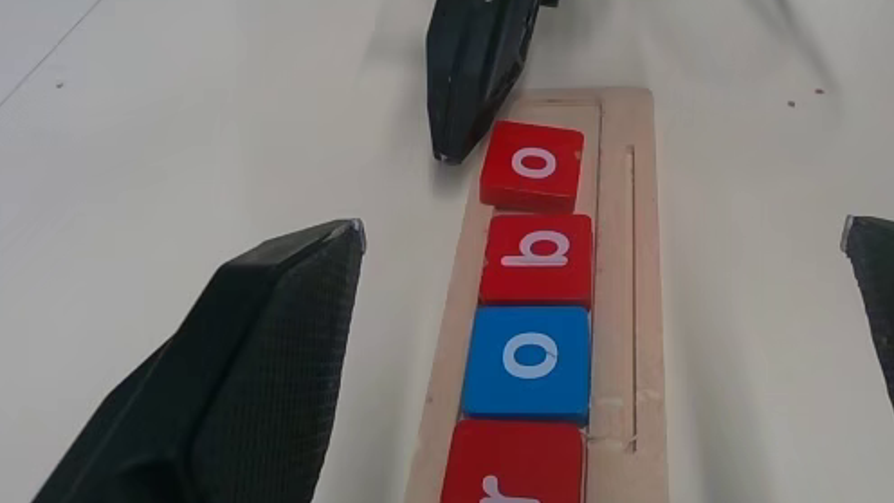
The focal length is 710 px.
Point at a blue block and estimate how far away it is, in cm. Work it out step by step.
Location: (530, 354)
Edge pixels: (467, 360), (587, 365)
Apparent span = sqrt((587 - 467)^2 + (365 - 360)^2) = 120 px
Physical span: about 3.1 cm
Depth = focal length * physical span / apparent span = 710 * 3.1 / 120 = 18.3 cm
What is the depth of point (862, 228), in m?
0.100
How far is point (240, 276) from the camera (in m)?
0.077
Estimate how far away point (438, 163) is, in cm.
25.0
